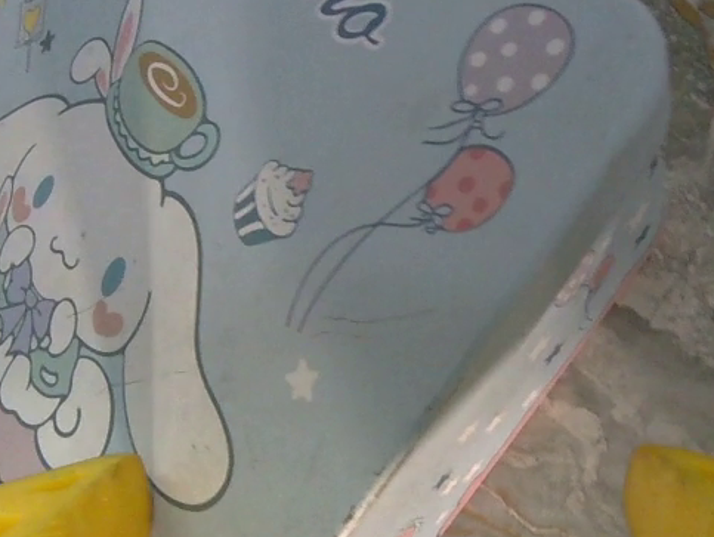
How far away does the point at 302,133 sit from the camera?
0.314ft

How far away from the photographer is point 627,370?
0.432ft

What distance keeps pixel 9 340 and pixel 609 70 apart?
125 mm

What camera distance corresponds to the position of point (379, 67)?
91 millimetres

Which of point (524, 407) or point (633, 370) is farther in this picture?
point (633, 370)

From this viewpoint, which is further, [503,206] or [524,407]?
[524,407]

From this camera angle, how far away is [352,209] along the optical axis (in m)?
0.088

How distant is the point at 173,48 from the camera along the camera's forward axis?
0.383 feet

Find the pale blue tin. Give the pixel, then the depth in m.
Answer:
(352,201), 0.088 m

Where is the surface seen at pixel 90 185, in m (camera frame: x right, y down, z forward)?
(-0.055, -0.017, 0.121)

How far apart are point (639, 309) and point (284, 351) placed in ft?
0.294

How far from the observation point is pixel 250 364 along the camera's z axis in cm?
9.1

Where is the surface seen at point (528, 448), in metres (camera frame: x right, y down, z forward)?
(0.042, 0.044, 0.139)

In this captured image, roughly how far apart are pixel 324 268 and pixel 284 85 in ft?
0.113

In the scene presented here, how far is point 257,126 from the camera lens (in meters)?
0.101

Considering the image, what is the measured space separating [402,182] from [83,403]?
7.3cm

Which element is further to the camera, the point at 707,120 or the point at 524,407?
the point at 707,120

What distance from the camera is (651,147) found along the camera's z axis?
76mm
